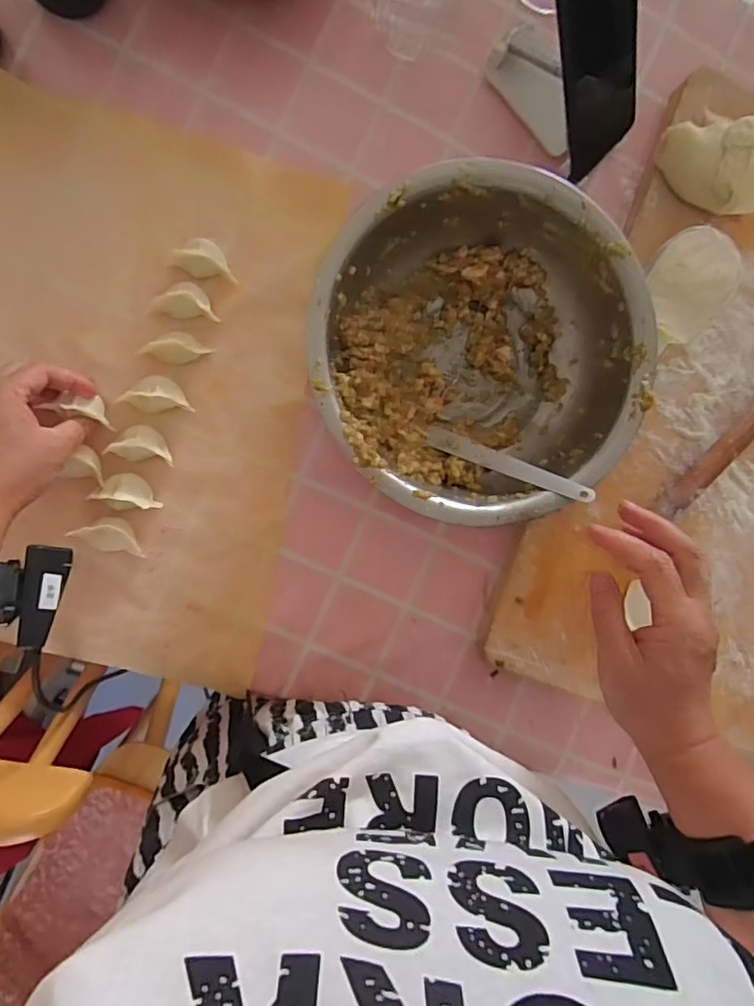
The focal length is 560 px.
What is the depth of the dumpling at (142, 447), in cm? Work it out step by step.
Edge pixels: (103, 450), (172, 457)
Actual size: about 5.8 cm
Size in pixels = sqrt((172 - 103)^2 + (457 - 450)^2) = 69 px
Distance from the camera = focal length * actual size / size in pixels = 560 * 5.8 / 69 = 47.1 cm
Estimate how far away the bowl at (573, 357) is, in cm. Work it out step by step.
Edge pixels: (481, 158), (481, 526)
Actual size: about 31.4 cm
Size in pixels = 526 - 158 = 368 px
Distance from the camera = focal length * actual size / size in pixels = 560 * 31.4 / 368 = 47.8 cm
